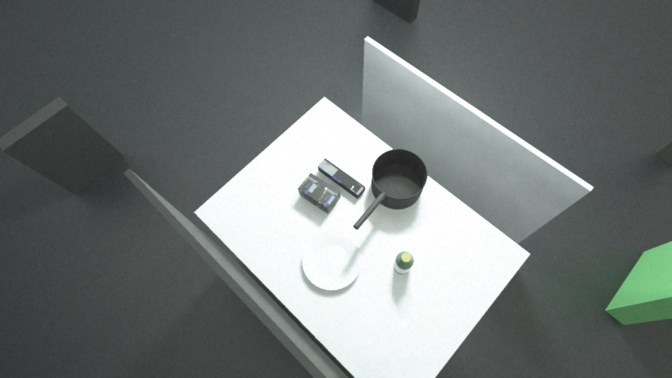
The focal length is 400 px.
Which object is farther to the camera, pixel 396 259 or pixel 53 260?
pixel 53 260

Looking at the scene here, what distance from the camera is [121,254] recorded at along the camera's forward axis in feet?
7.096

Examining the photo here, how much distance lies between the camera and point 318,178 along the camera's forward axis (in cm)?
147.5

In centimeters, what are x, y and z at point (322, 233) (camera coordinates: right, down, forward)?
(-4.8, 16.2, 143.6)

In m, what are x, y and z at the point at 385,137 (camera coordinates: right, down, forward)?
(0.270, -0.282, 2.172)

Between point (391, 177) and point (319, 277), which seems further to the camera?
point (391, 177)

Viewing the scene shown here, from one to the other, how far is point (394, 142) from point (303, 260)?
0.990 metres

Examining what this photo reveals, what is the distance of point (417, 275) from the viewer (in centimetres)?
138.2

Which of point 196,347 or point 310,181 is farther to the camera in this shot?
point 196,347

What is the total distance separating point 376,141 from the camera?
1.605 meters

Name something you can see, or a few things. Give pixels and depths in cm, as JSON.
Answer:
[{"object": "box", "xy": [341, 178], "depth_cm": 150.2}, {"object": "bottle", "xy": [403, 262], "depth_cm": 129.4}, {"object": "plate", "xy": [331, 260], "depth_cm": 141.2}]

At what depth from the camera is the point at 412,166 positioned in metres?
1.524

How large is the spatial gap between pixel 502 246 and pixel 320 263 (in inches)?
25.63

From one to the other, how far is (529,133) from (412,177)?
1236mm

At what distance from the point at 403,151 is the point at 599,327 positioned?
4.544ft

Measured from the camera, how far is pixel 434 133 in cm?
179.0

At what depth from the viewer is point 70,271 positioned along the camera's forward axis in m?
2.135

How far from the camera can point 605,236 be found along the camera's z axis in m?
2.095
